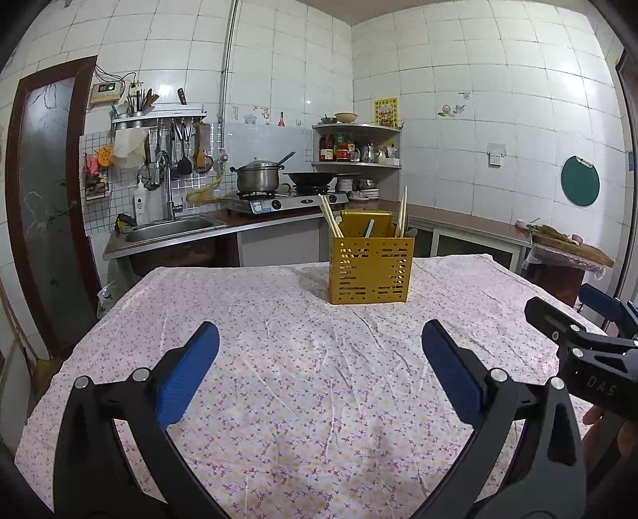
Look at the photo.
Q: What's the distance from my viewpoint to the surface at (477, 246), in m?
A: Looks like 1.137 m.
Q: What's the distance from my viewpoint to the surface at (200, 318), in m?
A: Looks like 0.385 m.
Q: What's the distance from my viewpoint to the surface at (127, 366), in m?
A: Looks like 0.245 m.
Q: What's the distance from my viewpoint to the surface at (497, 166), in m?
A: Looks like 1.346 m.
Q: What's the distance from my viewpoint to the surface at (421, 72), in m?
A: Looks like 1.521 m.
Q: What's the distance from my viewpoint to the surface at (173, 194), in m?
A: Looks like 1.240 m.
